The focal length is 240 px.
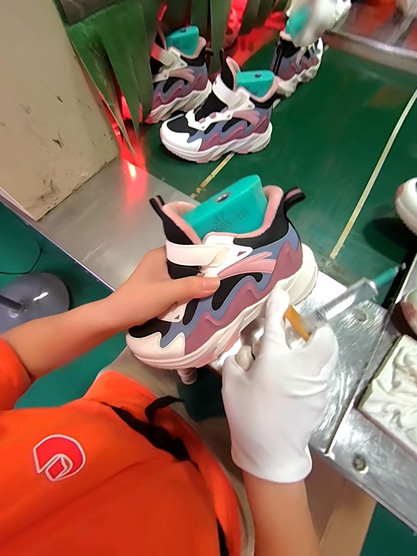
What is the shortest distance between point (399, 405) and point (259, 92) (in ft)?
1.940

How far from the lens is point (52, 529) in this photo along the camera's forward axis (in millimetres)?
163

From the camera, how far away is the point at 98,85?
409 mm

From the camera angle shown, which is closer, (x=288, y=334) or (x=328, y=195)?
(x=288, y=334)

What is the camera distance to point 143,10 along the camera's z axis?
1.386 ft

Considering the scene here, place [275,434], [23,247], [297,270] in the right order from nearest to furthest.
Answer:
[275,434] → [297,270] → [23,247]

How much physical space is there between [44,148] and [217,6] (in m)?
0.501

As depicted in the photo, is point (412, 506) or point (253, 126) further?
point (253, 126)

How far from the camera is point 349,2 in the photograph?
0.765m

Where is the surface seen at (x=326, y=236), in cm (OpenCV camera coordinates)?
(23.9, -8.4, 48.2)

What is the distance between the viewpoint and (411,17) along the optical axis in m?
0.726

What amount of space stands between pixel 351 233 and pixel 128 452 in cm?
51.9

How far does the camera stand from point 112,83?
44.1cm

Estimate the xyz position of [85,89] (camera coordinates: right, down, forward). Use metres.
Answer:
(-0.217, -0.332, 0.419)

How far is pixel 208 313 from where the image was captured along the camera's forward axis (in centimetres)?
26.3

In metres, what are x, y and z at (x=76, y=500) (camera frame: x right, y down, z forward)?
(-0.101, 0.171, 0.182)

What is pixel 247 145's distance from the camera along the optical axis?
557 mm

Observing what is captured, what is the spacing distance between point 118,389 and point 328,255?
48.2cm

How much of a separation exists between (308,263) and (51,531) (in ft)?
1.026

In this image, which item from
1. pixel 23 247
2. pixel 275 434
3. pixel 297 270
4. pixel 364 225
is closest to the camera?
pixel 275 434

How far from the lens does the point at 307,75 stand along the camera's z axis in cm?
67.2

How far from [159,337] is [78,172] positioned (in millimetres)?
402
